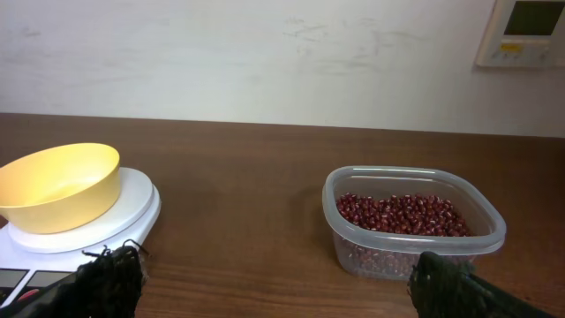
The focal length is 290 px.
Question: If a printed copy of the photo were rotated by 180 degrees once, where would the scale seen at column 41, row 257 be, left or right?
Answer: right

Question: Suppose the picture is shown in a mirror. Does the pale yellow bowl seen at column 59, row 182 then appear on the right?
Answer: yes

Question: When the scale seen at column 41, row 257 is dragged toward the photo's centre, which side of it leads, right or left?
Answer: right

